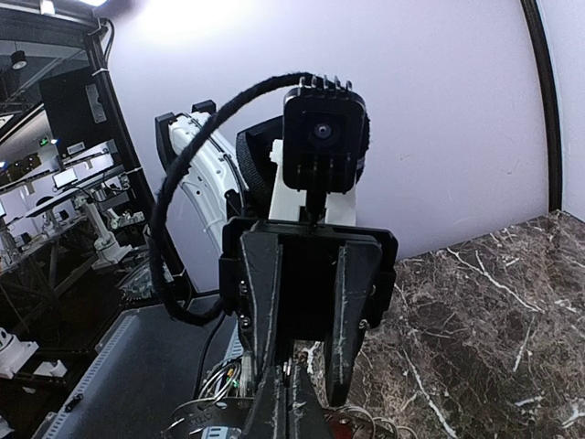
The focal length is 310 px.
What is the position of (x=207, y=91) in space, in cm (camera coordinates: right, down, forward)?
(-16.1, -26.9, 60.7)

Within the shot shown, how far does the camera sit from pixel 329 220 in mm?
182

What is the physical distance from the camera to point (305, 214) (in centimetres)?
18.5

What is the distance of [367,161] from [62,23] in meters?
0.708

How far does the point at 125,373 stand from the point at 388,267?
61.5cm

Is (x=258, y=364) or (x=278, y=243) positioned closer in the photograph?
(x=258, y=364)

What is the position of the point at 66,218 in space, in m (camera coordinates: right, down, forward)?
(-2.673, -0.027, 3.223)

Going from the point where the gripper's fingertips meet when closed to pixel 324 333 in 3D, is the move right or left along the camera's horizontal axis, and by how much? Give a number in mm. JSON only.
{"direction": "right", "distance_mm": 23}

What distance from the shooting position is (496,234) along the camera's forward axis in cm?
60.7

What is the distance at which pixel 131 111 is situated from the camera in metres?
0.627

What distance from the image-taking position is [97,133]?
731 millimetres

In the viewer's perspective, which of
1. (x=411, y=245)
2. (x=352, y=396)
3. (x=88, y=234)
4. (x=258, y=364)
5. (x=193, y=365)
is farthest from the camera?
(x=88, y=234)

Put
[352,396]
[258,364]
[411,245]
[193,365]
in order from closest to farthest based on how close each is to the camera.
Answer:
[258,364] → [352,396] → [193,365] → [411,245]

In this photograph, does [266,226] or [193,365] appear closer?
[266,226]

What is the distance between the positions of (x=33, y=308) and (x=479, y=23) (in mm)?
3816

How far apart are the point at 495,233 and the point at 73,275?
3937 mm

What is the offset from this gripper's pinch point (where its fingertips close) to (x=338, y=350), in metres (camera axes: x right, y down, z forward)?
(0.020, -0.003, 0.016)

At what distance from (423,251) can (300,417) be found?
2.372 feet

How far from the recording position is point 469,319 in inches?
16.90

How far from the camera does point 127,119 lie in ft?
2.079

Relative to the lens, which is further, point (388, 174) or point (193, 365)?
point (388, 174)

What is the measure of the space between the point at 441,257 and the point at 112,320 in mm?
868

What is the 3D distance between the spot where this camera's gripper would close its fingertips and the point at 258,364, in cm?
1.5

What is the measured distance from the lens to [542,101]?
551mm

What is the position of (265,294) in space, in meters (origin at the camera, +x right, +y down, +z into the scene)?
(-0.008, 0.031, 0.128)

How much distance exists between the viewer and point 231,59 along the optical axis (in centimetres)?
58.0

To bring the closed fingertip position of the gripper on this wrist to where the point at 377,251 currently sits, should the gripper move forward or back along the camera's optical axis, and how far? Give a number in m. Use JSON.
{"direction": "forward", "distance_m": 0.059}
